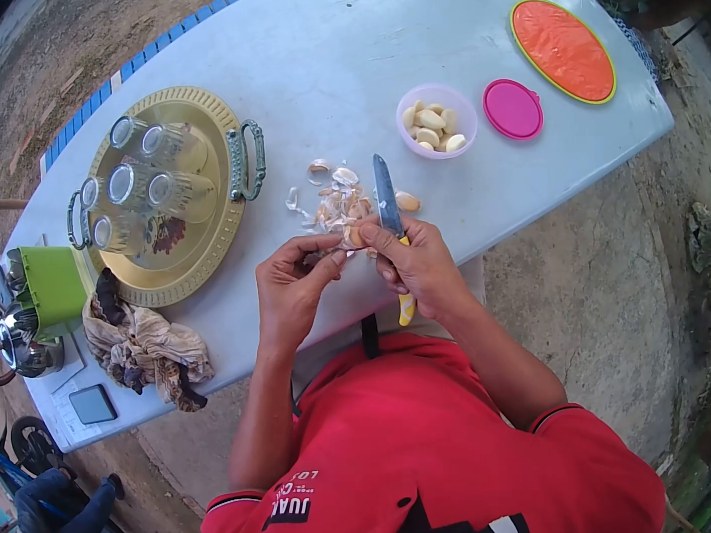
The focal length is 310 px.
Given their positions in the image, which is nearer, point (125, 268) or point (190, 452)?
point (125, 268)

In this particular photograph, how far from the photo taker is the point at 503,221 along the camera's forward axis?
15.20 inches

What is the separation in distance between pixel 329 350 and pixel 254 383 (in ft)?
0.670

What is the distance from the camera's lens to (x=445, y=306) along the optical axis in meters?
0.301

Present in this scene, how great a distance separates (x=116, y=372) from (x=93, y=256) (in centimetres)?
19.3

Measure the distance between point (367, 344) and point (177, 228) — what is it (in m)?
0.331

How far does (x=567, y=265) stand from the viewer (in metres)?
1.017

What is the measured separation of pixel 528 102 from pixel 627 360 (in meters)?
1.382

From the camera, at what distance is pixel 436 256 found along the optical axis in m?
0.306

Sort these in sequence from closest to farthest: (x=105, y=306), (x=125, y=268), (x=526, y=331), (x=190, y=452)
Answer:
(x=105, y=306) → (x=125, y=268) → (x=526, y=331) → (x=190, y=452)

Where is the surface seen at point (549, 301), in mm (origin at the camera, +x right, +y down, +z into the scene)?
(746, 132, 1016)

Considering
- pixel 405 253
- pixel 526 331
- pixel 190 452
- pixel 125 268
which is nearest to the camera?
pixel 405 253

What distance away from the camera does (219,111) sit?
354mm

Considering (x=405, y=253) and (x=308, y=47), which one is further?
(x=308, y=47)

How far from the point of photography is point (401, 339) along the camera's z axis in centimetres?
47.3

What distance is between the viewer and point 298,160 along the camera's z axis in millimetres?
384

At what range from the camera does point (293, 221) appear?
38.8cm

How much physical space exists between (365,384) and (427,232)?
20.8cm

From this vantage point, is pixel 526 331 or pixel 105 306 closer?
pixel 105 306

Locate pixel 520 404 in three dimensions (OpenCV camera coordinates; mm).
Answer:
(197, 165, 304)

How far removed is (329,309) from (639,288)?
1.463m

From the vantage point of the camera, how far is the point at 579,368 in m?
1.005

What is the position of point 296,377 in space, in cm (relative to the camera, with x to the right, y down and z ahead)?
(-10.0, 18.8, 49.7)
